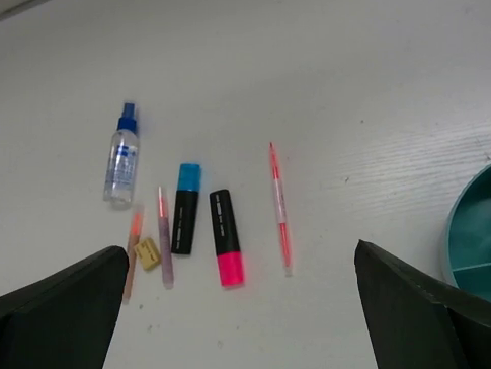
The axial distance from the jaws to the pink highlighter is 16.4 centimeters.
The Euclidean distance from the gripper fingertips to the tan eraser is 33.8 centimeters.
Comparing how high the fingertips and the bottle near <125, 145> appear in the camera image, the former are lower.
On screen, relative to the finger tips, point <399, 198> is higher.
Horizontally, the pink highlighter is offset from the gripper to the left.
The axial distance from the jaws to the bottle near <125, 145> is 28.8 centimeters.
